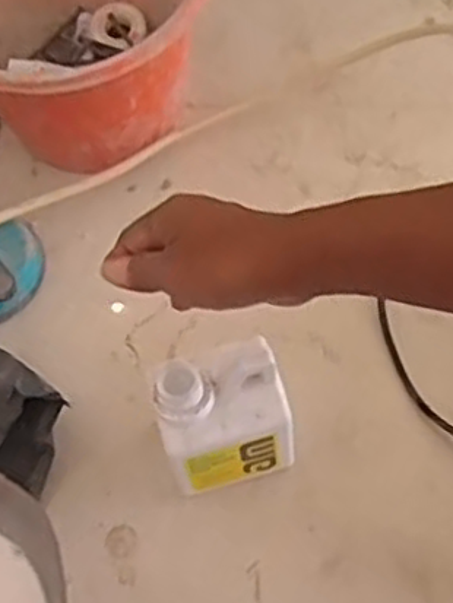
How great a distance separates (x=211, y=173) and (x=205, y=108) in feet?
0.360

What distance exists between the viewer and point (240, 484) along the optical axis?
665 mm

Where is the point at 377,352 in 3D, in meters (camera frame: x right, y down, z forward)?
(0.129, 0.044, 0.726)

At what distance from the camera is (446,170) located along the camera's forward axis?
827 mm

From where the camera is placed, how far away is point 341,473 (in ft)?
2.205

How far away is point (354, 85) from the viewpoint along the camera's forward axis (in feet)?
2.974

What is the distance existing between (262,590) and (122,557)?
10.9cm

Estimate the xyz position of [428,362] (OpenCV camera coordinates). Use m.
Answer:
(0.172, 0.052, 0.718)

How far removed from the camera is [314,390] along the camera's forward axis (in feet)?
2.345

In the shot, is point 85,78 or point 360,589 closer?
point 360,589

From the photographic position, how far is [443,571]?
0.630 meters

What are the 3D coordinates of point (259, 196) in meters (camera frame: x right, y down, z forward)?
(0.032, -0.098, 0.827)

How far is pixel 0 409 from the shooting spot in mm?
647

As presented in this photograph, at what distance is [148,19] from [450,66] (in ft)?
1.036

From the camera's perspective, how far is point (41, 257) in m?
0.798

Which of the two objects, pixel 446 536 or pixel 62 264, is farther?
pixel 62 264

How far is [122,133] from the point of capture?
2.697ft

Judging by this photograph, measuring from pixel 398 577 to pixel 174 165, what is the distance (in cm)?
43.7

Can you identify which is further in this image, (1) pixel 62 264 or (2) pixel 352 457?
(1) pixel 62 264

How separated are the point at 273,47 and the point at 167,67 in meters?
0.227

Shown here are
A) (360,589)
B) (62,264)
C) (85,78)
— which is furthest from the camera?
(62,264)

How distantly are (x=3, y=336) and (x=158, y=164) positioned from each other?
0.729 ft

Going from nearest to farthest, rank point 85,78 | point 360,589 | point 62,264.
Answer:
point 360,589, point 85,78, point 62,264
